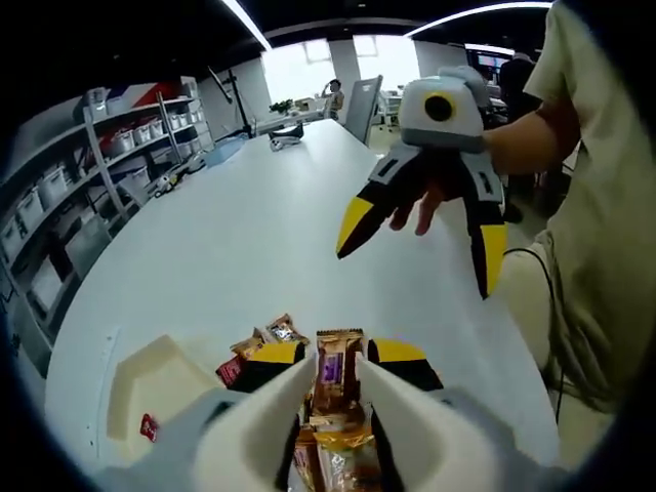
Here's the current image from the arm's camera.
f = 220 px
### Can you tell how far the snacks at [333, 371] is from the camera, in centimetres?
15 centimeters

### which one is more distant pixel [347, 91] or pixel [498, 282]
Pixel [347, 91]

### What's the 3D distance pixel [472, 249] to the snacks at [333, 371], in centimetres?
14 centimeters

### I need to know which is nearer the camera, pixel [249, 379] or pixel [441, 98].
Pixel [249, 379]

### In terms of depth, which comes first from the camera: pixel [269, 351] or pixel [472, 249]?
Pixel [269, 351]

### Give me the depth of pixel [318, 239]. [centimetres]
31 centimeters

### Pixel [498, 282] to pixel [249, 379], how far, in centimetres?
25 centimeters

